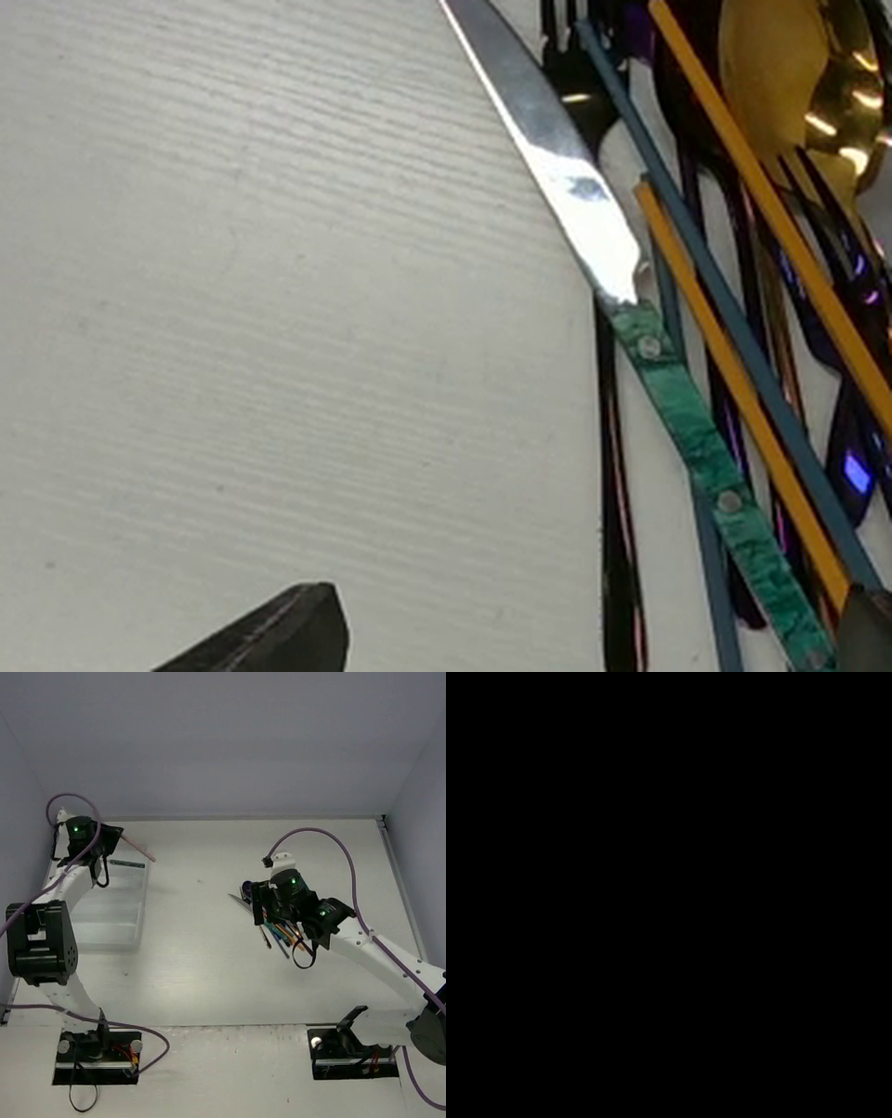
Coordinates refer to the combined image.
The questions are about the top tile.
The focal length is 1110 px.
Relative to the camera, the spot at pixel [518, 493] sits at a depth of 0.30 meters.
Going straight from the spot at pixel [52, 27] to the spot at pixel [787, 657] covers 0.27 meters.
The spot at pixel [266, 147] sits 0.32 meters from the camera.
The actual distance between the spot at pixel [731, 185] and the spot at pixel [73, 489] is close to 0.20 meters.
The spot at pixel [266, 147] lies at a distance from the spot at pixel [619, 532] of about 0.15 meters.
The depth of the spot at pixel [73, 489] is 0.32 meters.
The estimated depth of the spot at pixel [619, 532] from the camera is 0.29 meters.
